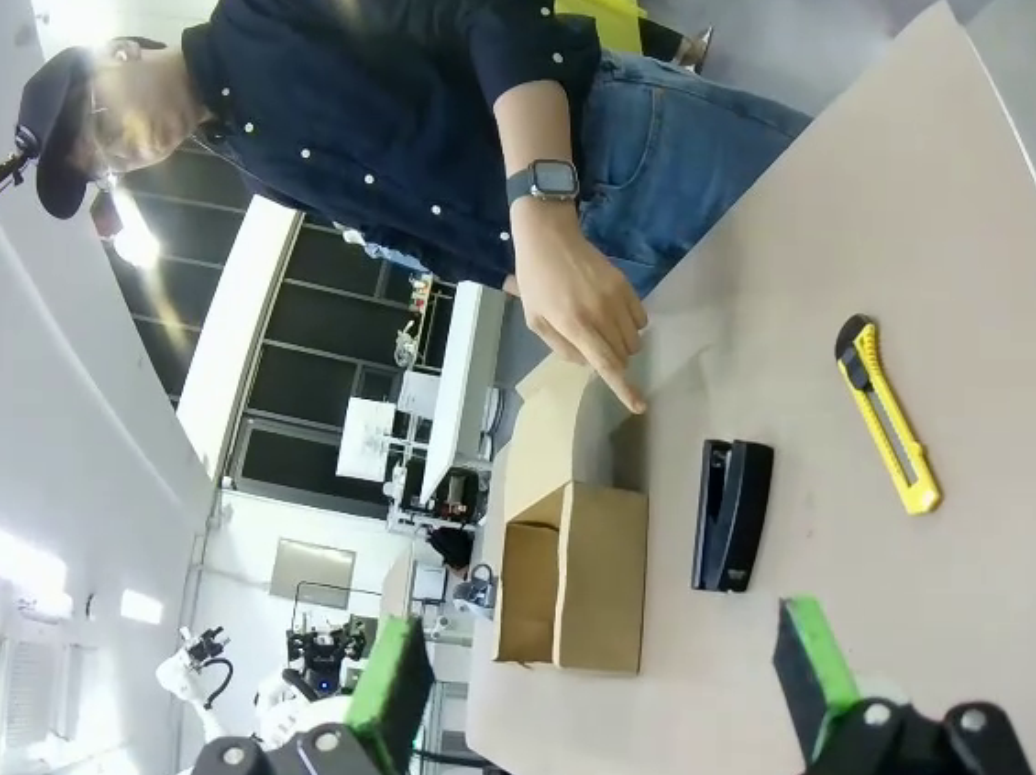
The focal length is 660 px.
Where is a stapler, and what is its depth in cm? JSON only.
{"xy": [734, 513], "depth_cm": 46.9}
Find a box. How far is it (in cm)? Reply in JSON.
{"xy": [580, 572], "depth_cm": 61.3}
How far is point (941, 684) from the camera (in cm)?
29.1
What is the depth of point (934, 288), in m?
0.350
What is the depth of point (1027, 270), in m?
0.286
